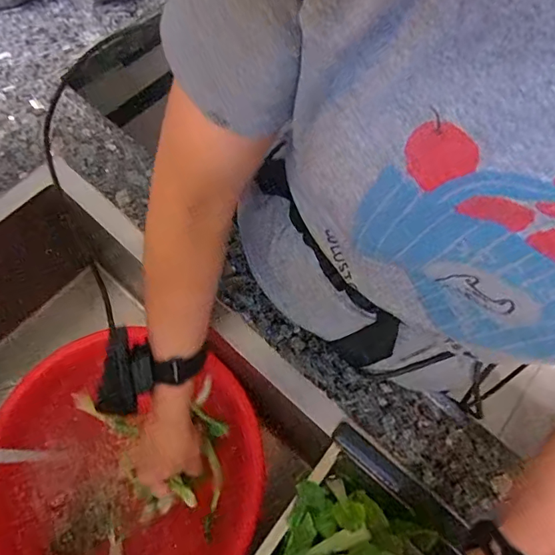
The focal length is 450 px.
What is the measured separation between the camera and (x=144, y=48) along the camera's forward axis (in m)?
0.640

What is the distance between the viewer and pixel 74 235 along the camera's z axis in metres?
0.569

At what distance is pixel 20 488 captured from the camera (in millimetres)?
500

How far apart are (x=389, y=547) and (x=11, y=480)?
39.6cm

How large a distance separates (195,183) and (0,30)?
0.484m

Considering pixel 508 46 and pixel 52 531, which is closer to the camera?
pixel 508 46

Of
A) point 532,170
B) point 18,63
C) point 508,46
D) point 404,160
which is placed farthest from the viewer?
point 18,63

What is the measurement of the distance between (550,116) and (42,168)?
0.513m

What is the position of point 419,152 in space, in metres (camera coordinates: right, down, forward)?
(0.061, -0.056, 0.197)

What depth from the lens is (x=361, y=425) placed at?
45.0 centimetres

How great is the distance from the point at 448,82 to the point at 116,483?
0.547 metres

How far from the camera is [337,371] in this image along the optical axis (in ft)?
1.505

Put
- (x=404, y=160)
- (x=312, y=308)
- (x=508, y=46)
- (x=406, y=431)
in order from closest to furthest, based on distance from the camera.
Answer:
(x=508, y=46) < (x=404, y=160) < (x=312, y=308) < (x=406, y=431)

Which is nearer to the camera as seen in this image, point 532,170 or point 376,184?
point 532,170

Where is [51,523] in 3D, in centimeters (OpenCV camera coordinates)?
(-24.9, 26.5, 50.2)

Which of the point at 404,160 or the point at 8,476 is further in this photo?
the point at 8,476

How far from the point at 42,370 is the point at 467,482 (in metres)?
0.457

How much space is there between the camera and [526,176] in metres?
0.172

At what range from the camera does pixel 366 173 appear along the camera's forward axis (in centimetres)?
22.2

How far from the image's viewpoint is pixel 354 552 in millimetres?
414

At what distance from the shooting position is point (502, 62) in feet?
0.509

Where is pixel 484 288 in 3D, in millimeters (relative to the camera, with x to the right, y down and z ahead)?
(102, 4, 235)

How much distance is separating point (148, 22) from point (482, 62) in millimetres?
599
